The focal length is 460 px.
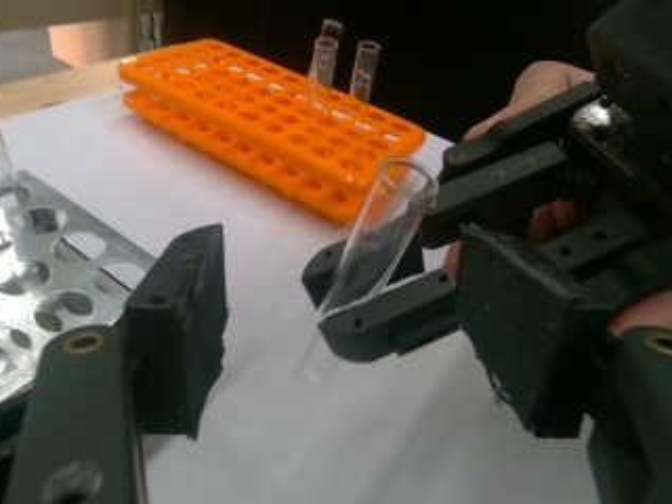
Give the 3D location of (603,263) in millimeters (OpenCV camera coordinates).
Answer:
(71, 3, 128)

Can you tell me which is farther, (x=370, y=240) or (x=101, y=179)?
(x=101, y=179)

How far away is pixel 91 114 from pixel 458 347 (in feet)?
1.169

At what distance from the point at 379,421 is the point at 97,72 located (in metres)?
0.485

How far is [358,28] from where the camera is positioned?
1.115 meters

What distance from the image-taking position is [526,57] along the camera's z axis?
94.3 centimetres

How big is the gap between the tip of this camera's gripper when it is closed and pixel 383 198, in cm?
2.0

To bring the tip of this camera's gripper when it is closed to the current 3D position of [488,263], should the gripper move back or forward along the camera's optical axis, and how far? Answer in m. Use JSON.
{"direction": "back", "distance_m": 0.023}

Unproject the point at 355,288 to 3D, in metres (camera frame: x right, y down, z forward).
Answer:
(0.005, 0.010, 0.131)

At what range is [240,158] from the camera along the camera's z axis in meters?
0.350

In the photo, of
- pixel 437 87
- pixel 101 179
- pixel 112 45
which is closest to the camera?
pixel 101 179

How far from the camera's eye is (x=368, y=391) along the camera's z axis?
243 mm

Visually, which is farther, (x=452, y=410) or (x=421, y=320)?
(x=452, y=410)

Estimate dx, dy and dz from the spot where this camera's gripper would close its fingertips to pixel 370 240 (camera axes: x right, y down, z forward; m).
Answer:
(0.009, -0.005, 0.011)

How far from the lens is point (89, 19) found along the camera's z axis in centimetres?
150.3

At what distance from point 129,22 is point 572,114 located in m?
1.817

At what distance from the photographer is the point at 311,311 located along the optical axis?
0.908 ft

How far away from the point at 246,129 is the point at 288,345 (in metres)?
0.167

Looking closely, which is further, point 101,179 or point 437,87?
point 437,87

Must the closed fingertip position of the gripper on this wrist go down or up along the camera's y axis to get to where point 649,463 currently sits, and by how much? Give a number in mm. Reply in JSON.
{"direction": "down", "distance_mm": 23}

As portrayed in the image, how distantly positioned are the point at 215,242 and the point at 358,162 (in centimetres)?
24.7

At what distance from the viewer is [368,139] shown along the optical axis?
35.7 centimetres

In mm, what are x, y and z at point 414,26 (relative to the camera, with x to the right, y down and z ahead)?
(174, -506, 1038)

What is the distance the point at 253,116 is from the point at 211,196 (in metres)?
0.071

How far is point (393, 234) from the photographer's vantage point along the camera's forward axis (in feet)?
0.394

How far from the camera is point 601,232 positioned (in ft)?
0.427

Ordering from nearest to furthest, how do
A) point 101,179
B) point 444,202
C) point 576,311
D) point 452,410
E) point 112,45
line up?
point 576,311, point 444,202, point 452,410, point 101,179, point 112,45
